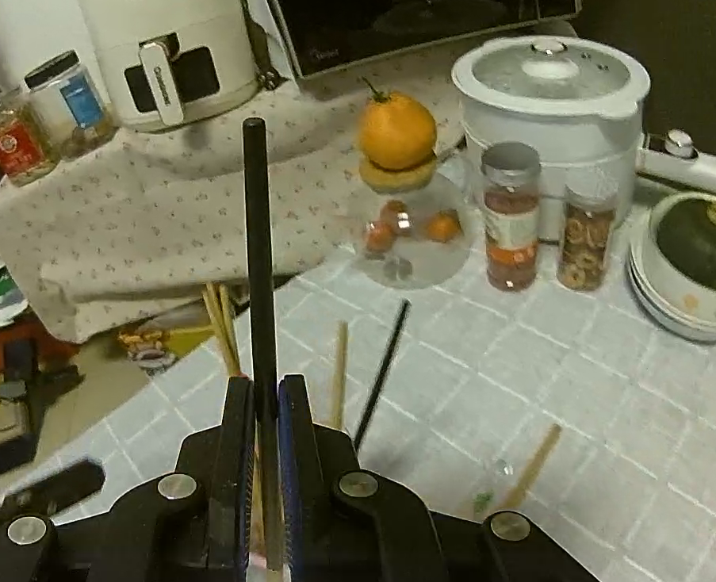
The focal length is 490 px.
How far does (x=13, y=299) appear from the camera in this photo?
2.343 feet

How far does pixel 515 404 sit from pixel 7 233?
2.523 ft

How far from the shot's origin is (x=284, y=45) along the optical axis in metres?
0.56

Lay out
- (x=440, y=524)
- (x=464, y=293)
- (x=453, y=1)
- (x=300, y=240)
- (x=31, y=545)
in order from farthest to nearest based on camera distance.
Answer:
1. (x=300, y=240)
2. (x=453, y=1)
3. (x=464, y=293)
4. (x=440, y=524)
5. (x=31, y=545)

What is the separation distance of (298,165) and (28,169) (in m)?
0.43

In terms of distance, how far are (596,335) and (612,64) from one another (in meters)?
0.31

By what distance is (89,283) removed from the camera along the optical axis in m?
0.73

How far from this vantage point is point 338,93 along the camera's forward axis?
0.65 m

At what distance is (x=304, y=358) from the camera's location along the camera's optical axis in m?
0.50

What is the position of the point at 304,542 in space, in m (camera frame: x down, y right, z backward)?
(0.042, -0.007, -0.074)

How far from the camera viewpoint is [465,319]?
0.49m

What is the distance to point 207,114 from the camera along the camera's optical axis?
2.114ft

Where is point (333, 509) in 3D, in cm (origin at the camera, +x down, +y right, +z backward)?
(3.9, -0.3, -8.1)

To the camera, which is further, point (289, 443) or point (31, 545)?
point (289, 443)

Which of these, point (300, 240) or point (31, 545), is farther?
point (300, 240)

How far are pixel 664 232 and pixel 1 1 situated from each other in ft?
3.60

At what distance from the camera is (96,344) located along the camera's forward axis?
94.6 centimetres

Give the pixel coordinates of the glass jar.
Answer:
(411, 231)

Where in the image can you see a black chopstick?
[258,255]
